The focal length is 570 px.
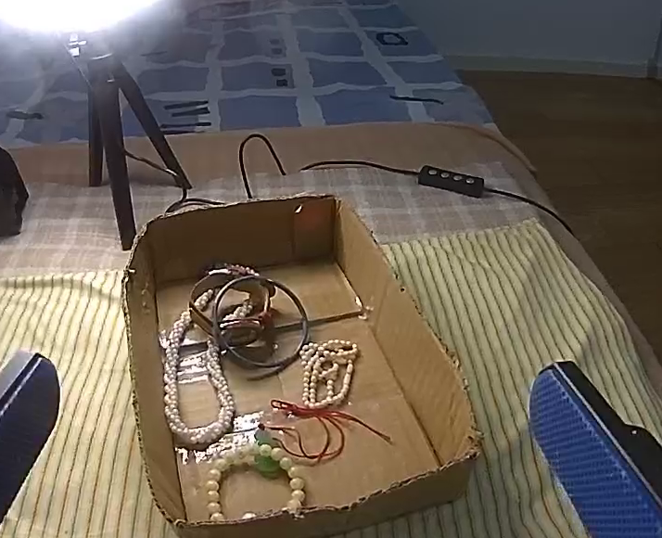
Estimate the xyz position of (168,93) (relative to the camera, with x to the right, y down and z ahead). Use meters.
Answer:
(-0.250, -0.267, 0.823)

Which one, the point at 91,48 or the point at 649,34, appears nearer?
the point at 91,48

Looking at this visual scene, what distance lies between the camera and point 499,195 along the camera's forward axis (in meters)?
0.579

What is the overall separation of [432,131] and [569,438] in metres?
0.642

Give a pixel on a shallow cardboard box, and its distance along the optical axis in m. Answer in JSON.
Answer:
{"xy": [407, 316], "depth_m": 0.372}

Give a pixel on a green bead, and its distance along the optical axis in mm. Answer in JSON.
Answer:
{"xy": [264, 441], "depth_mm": 339}

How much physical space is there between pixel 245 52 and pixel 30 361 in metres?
0.970

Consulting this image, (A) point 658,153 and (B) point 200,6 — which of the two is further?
(A) point 658,153

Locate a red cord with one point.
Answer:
(333, 423)

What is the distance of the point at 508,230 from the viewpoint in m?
0.520

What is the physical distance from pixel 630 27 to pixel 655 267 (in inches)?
48.36

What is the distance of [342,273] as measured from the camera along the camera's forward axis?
0.471 meters

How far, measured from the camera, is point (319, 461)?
1.098 ft

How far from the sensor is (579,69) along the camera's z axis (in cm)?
185.3

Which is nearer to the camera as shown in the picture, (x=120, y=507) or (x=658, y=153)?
(x=120, y=507)

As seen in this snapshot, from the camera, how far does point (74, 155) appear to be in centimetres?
63.5

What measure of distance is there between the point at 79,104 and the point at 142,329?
552mm

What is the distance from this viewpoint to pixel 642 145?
142.7 centimetres

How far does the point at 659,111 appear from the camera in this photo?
5.319ft

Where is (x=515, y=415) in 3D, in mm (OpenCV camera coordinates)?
(126, 102, 367)
